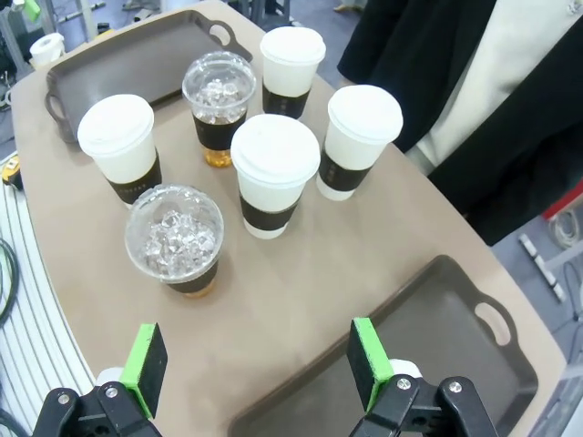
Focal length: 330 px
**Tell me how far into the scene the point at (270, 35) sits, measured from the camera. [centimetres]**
40.8 cm

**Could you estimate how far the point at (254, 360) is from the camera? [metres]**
0.378 m

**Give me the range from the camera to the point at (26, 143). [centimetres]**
46.7 cm

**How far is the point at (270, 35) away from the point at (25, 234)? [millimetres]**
614 mm

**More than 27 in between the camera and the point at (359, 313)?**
No

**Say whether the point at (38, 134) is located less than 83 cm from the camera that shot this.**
Yes

